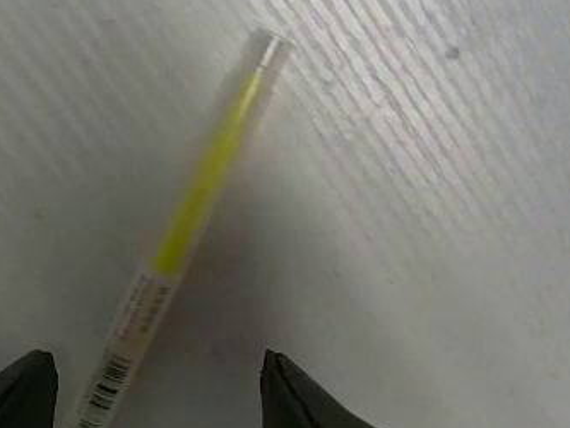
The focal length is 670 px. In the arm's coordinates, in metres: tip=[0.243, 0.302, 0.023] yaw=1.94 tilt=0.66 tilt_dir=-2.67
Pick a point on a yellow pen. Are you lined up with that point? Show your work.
Yellow pen: at (156, 283)
Where the gripper would land if lowered straight down: (161, 356)
Gap right in the image: about -0.001 m
Gap up in the image: about 0.017 m
Image right, in the arm's axes = (cos(yaw), sin(yaw)) = (cos(1.94), sin(1.94)) = (-0.361, 0.933)
Image up, in the arm's axes = (-sin(yaw), cos(yaw)) = (-0.933, -0.361)
Move = gap right * image right + gap up * image up = -0.001 * (-0.361, 0.933) + 0.017 * (-0.933, -0.361) = (-0.016, -0.007) m
Target = tip + move = (0.243, 0.302) + (-0.016, -0.007) = (0.227, 0.295) m
Length of the move = sqrt((-0.016)^2 + (-0.007)^2) = 0.017 m
Lined up (within 0.02 m)? 0.017 < 0.02, so yes
